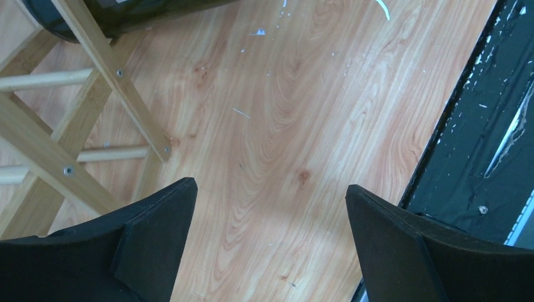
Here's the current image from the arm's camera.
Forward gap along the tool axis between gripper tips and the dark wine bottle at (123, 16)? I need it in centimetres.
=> 15 cm
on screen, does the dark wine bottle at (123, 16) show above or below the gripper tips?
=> above
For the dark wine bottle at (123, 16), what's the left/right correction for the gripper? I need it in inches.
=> left by 5 in
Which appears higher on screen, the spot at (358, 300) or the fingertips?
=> the fingertips
